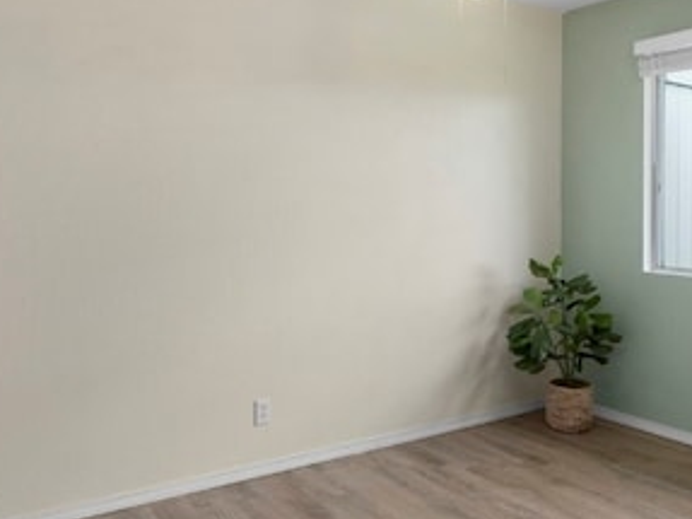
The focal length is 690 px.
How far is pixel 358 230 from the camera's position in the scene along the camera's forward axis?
3.53 metres

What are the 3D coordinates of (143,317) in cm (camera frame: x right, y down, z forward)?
(-84, 23, 299)

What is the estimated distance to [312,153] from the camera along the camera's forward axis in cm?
335

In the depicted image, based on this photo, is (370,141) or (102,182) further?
(370,141)

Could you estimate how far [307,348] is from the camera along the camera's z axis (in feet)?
11.3

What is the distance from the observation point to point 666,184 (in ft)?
12.5

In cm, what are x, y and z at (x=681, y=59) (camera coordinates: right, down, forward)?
(180, -108, 352)

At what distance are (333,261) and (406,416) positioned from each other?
96 centimetres

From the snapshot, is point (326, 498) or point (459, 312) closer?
point (326, 498)

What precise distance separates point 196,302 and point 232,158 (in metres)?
0.66

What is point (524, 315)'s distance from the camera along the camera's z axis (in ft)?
13.7

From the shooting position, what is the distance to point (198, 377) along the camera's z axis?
10.3ft

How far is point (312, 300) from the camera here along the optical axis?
3.42m

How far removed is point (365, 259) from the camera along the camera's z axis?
3.57 meters

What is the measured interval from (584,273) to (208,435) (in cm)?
240

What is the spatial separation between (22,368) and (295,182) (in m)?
1.37

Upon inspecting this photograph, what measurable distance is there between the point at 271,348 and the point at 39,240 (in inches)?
44.3

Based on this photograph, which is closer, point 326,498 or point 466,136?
point 326,498

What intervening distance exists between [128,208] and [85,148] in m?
0.30

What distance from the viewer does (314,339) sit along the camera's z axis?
344 cm

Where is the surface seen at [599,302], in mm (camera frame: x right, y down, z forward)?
(1479, 241, 3971)

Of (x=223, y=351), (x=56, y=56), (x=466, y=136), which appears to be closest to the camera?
(x=56, y=56)

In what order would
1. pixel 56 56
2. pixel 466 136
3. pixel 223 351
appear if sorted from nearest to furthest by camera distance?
pixel 56 56 → pixel 223 351 → pixel 466 136
